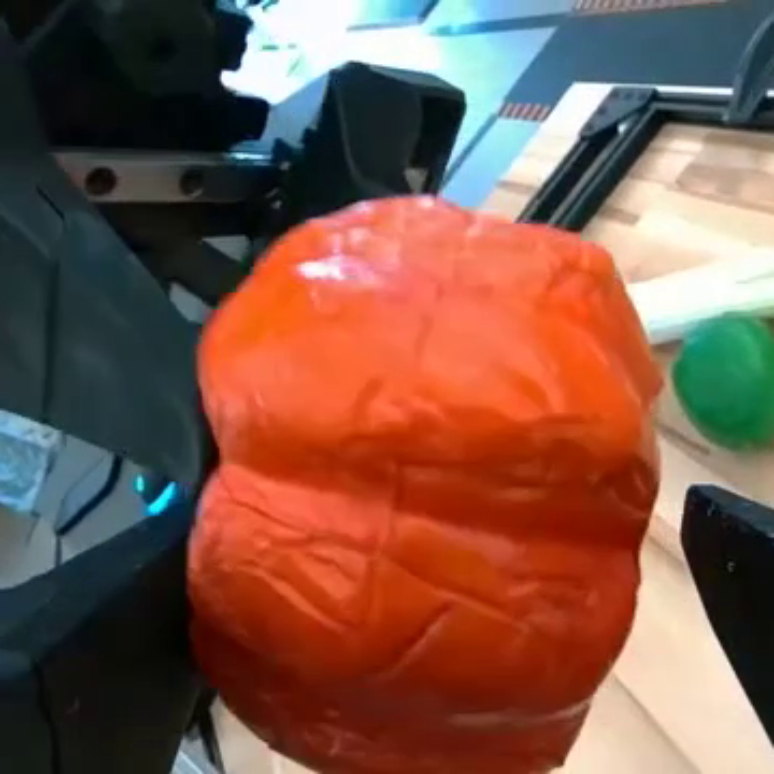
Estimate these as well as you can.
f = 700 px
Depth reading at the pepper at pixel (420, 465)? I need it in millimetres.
68 millimeters
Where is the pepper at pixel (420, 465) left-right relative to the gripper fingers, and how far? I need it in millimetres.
Left 9 millimeters
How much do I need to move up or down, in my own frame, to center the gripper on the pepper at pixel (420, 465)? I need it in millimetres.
Up 25 millimeters
